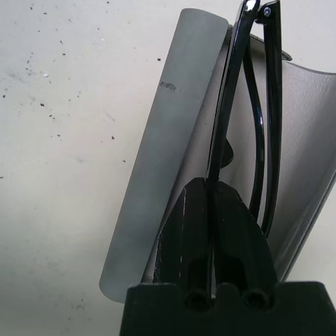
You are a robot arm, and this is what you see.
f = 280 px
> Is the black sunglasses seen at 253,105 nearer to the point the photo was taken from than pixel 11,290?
yes
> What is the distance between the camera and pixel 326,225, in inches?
6.6 inches
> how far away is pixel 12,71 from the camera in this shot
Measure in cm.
14.1 centimetres
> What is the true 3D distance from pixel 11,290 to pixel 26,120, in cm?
10.9 centimetres
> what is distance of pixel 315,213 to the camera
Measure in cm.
11.1 centimetres
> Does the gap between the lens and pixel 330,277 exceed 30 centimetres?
no
